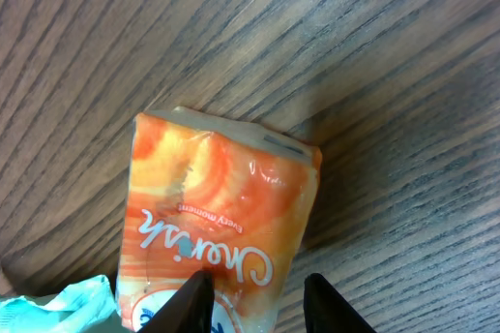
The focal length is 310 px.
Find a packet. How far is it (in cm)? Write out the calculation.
Pixel: (223, 179)
Edge pixels: (126, 212), (297, 249)
Apparent size = √((297 − 126)² + (249 − 212)²) = 175 px
Real size ≈ 4.9 cm
Distance = focal length × real size / apparent size = 310 × 4.9 / 175 = 8.7 cm
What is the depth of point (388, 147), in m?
0.096
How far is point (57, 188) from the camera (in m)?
0.130
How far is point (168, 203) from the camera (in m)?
0.086
